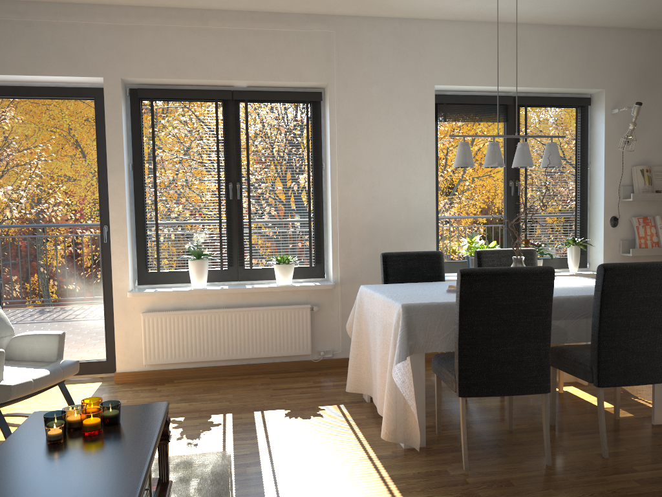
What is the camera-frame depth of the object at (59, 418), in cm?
212.9
